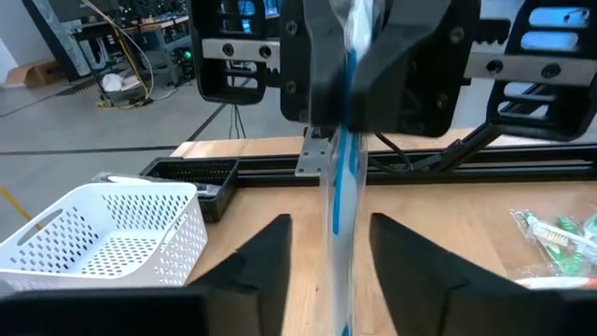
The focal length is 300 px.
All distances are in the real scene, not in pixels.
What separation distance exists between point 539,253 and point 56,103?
567.6 cm

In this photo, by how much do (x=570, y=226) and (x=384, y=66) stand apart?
0.408 metres

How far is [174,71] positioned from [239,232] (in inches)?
162.25

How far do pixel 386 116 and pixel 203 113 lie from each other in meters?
3.350

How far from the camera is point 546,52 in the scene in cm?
12.0

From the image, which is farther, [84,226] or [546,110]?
[84,226]

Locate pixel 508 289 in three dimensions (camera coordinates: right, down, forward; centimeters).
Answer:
(3.9, 2.2, 5.6)

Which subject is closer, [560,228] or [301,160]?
[560,228]

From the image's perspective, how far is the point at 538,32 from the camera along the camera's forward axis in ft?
0.393

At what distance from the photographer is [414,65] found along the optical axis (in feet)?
0.394

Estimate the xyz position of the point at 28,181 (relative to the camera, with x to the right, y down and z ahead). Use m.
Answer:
(-2.228, 0.088, 2.442)

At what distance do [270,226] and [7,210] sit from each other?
2.923 m

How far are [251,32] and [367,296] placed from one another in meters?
0.273

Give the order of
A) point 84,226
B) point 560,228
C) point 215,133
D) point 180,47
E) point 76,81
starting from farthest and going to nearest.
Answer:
point 76,81 > point 180,47 > point 215,133 > point 84,226 > point 560,228

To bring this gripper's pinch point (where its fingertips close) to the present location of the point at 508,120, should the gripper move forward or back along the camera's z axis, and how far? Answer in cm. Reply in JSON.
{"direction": "forward", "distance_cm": 2.8}

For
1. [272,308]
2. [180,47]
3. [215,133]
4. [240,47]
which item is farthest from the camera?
[180,47]

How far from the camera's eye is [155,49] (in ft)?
12.754

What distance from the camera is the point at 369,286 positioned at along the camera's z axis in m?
0.323

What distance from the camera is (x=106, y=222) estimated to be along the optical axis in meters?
0.437

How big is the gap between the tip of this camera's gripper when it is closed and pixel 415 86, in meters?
0.067

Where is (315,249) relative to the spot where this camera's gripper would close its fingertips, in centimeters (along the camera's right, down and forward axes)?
(0.8, 7.9, 26.6)

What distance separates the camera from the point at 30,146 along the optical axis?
311.2 centimetres

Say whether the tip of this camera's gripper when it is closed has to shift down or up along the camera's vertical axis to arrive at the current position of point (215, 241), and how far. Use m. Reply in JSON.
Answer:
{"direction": "down", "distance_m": 0.076}

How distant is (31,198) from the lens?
2219 millimetres

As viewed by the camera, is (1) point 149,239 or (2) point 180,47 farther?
(2) point 180,47

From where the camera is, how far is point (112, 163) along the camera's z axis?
8.215 ft

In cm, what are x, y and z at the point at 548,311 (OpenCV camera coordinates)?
(3.1, 1.7, 3.7)
